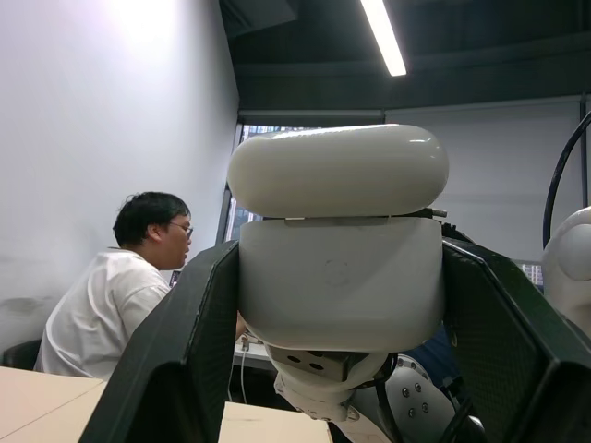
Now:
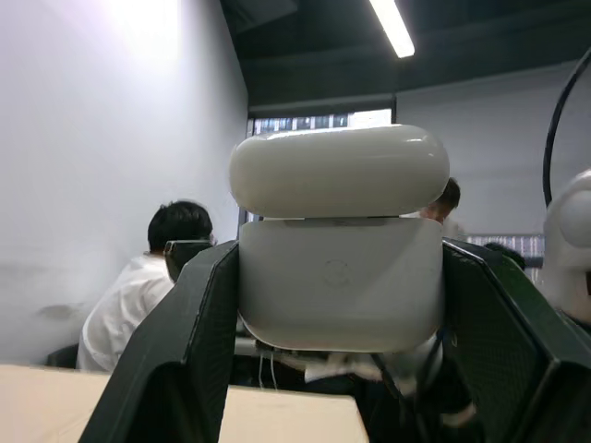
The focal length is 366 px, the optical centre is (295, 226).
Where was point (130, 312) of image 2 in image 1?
[100, 308]
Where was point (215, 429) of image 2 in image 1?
on the gripper
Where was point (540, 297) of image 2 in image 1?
on the gripper
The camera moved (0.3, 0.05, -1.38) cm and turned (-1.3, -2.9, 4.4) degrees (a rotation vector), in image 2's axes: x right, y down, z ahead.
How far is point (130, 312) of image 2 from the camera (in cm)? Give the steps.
Match in image 1: (100, 308)
Lens distortion: small
Corrected for the turn = (100, 308) rotated by (1.3, 2.9, -4.4) degrees = (130, 311)
Disparity in y = 311 − 312 = -1 px, too small to triangulate
Depth ≈ 97.0 cm
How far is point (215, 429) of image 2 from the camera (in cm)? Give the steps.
Match in image 1: it moves with the camera, so can't triangulate
Depth ≈ 7.2 cm
